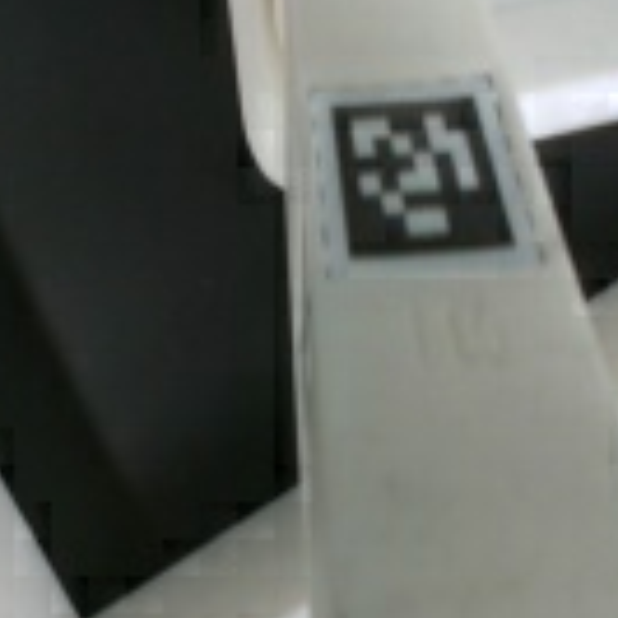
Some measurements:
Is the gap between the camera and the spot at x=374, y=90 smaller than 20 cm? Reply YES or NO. YES
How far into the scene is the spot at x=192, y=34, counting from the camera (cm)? 18.6 cm
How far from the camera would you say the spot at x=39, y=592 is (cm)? 23.9 cm
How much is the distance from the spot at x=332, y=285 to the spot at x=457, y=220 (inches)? 0.7 in
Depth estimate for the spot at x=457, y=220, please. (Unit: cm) 8.9 cm
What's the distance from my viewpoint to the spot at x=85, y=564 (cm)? 24.7 cm
